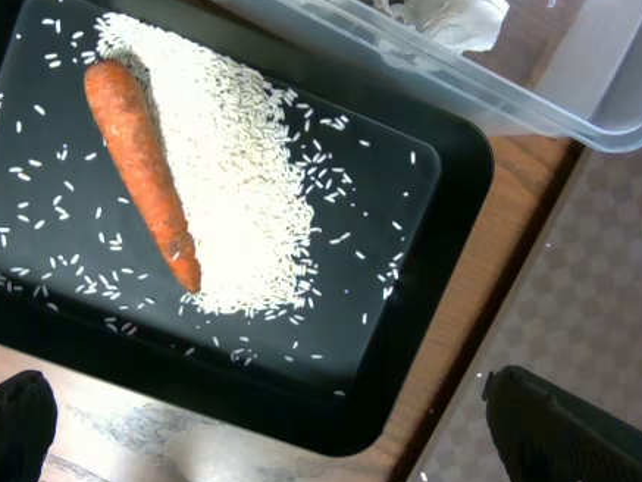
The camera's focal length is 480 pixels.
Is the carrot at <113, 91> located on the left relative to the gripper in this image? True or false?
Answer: True.
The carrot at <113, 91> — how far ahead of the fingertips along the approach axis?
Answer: 16.9 cm.
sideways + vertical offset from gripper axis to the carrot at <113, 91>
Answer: Left 7.5 cm; up 2.8 cm.
